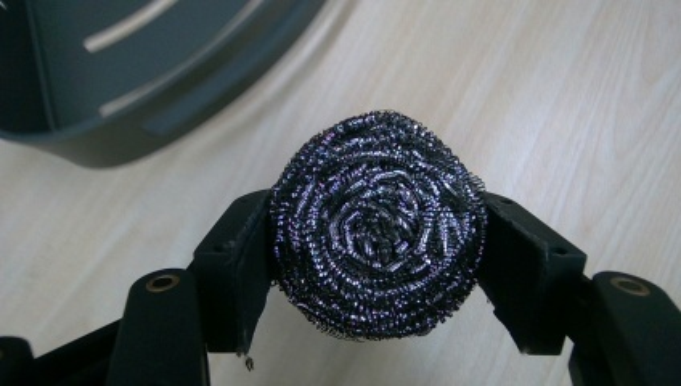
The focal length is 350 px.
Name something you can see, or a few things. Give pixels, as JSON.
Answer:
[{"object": "dark wire coil", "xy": [378, 225]}]

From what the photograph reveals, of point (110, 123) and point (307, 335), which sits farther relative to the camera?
point (307, 335)

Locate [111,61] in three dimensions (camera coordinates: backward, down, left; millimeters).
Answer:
(-181, -69, 120)

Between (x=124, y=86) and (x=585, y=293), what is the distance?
208mm

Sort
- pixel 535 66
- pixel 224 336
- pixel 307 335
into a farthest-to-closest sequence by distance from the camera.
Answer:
1. pixel 535 66
2. pixel 307 335
3. pixel 224 336

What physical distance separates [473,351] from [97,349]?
5.63 inches

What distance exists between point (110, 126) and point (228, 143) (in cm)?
5.0

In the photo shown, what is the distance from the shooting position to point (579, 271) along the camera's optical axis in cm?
6.6

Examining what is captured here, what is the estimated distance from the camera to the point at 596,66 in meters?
0.18

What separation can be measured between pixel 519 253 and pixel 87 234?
0.18m

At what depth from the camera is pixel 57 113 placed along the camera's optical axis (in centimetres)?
17.6

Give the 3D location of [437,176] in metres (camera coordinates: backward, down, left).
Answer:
(-0.071, -0.003, -0.020)

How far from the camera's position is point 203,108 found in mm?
163

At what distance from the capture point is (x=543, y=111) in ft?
0.57

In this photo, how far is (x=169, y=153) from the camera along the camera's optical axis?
17.0 centimetres

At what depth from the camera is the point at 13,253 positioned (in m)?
0.16

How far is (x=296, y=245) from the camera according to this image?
0.233 feet

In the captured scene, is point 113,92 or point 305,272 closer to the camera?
point 305,272
